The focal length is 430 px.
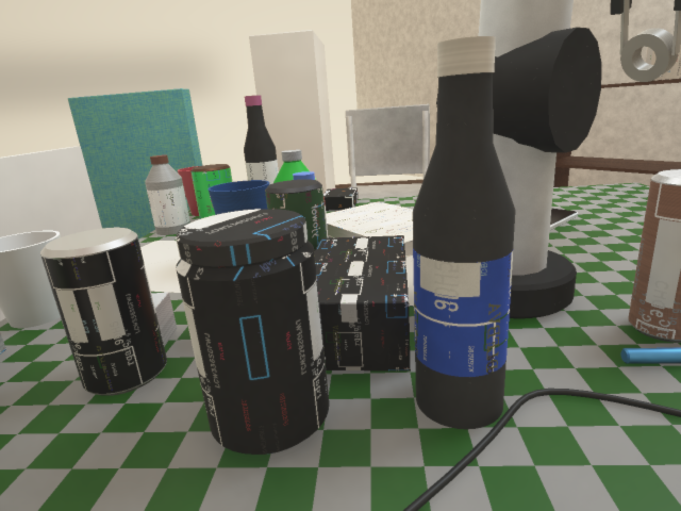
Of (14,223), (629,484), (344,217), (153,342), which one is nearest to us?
(629,484)

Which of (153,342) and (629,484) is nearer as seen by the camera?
(629,484)

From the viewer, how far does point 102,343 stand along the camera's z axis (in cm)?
32.3

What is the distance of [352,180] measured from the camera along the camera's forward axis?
2.287m

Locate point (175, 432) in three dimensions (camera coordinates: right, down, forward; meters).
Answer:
(-0.114, 0.122, 0.296)

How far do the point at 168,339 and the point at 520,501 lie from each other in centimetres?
32.8

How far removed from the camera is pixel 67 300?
311 millimetres

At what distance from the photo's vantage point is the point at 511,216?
0.242 metres

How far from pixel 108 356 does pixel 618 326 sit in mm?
428

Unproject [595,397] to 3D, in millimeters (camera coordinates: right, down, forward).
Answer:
(175, 97, 295)

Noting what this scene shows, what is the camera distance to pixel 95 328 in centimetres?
31.8

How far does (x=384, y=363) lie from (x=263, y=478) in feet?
0.421

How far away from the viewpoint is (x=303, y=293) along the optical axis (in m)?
0.250

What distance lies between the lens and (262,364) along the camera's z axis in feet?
0.800

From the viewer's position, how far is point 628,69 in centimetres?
61.0

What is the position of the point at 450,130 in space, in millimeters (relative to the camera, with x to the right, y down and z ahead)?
(60, -68, 235)

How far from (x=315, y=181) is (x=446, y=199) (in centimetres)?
28.1

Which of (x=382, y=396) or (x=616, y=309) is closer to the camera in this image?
(x=382, y=396)

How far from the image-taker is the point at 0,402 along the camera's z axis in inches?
13.52

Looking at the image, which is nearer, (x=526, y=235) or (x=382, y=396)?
(x=382, y=396)

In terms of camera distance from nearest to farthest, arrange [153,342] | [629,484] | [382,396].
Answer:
1. [629,484]
2. [382,396]
3. [153,342]

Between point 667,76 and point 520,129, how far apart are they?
3.380 ft

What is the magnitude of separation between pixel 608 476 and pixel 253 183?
1.724 feet
